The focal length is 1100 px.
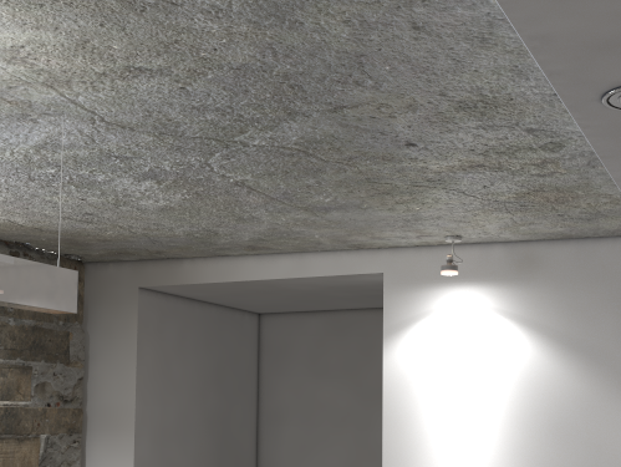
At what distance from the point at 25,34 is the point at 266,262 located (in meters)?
2.98

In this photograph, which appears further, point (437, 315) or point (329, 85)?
point (437, 315)

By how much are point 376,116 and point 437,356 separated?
217cm

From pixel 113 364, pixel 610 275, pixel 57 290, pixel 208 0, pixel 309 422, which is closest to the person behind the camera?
pixel 208 0

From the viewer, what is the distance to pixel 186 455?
5881 mm

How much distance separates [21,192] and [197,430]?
93.2 inches

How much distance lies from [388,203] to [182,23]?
6.16 ft

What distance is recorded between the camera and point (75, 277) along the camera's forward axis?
295 cm

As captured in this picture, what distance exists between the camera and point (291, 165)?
3509 millimetres

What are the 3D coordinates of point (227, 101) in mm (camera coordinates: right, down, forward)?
(-208, -330, 2842)

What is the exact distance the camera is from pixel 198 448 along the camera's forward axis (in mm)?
6004

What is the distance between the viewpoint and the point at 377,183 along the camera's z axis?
147 inches

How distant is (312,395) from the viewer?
6.57 metres

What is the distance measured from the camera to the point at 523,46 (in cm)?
238

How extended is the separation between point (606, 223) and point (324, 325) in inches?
101

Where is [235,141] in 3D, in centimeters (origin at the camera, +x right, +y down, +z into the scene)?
(-21, -26, 325)

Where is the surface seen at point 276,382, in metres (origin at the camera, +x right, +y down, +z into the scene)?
(-0.20, 0.91, 6.67)

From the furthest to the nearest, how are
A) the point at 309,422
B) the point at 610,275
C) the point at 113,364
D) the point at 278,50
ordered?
the point at 309,422 → the point at 113,364 → the point at 610,275 → the point at 278,50

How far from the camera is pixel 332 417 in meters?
6.50

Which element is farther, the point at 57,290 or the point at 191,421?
the point at 191,421

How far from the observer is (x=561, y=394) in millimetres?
4643

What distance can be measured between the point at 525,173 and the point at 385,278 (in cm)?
159
